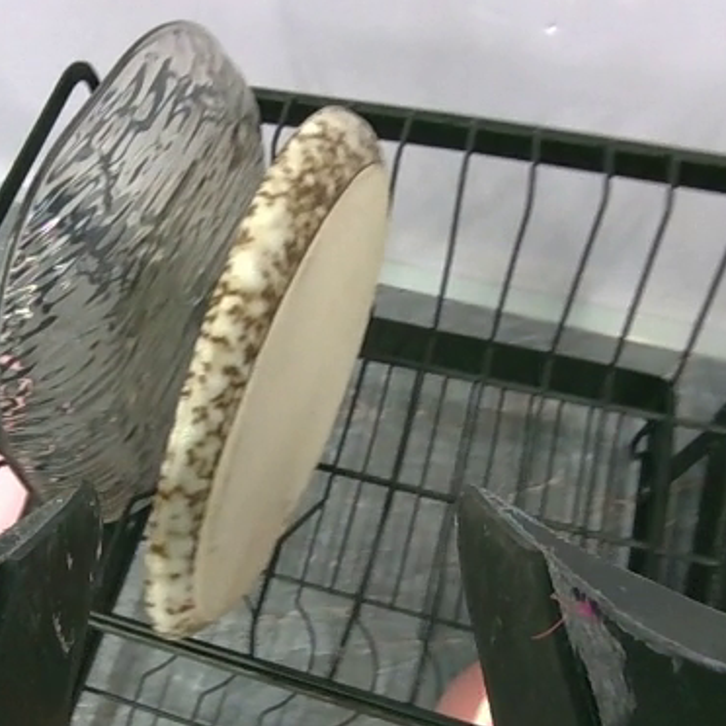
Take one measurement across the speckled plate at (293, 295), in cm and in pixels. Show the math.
Real span: about 15.4 cm
Opposite edges: (188, 634), (350, 112)
Span in the image = sqrt((350 - 188)^2 + (634 - 112)^2) = 547 px
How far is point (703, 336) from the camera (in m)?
0.503
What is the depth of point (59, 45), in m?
0.478
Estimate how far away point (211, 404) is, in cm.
17.2
